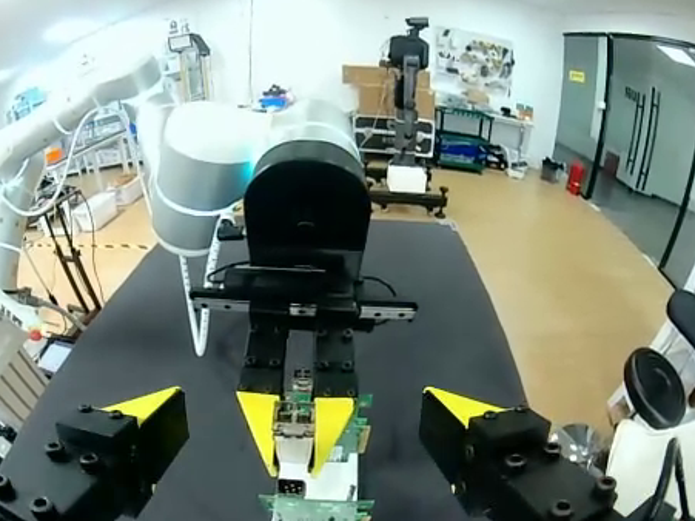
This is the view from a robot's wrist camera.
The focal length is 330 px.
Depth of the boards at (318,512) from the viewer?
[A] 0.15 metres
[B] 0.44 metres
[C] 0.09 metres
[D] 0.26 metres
[A] 0.15 metres
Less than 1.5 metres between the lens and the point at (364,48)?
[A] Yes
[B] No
[B] No
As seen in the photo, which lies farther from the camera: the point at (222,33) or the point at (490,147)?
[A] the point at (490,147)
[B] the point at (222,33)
[A] the point at (490,147)
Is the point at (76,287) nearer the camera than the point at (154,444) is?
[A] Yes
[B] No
[B] No
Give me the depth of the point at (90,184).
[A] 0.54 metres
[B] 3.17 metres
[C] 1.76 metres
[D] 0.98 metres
[B] 3.17 metres
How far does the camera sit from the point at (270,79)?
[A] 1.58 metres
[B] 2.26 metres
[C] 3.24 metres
[C] 3.24 metres
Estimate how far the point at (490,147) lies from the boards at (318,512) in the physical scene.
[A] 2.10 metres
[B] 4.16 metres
[B] 4.16 metres
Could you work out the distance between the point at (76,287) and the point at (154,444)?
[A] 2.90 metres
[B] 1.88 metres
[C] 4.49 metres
[B] 1.88 metres
